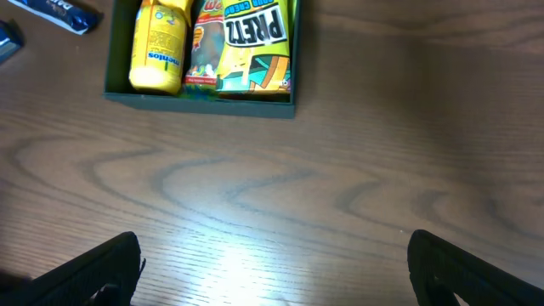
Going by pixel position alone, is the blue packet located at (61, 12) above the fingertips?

Yes.

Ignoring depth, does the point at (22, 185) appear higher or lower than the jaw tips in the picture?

Higher.

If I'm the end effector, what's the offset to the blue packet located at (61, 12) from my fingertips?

267 millimeters left, 88 millimeters up, 316 millimeters forward.

